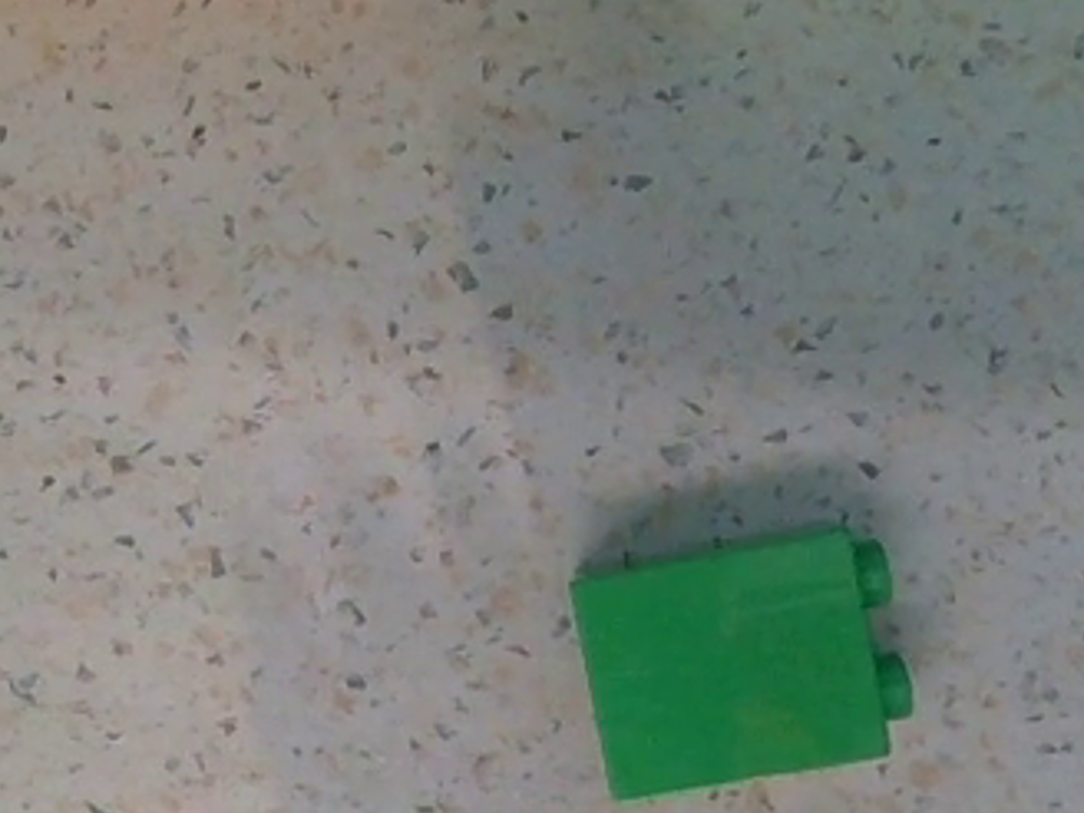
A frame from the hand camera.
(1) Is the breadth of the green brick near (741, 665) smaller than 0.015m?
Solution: nope
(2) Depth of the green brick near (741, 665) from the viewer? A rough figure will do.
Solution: It's 17cm away.
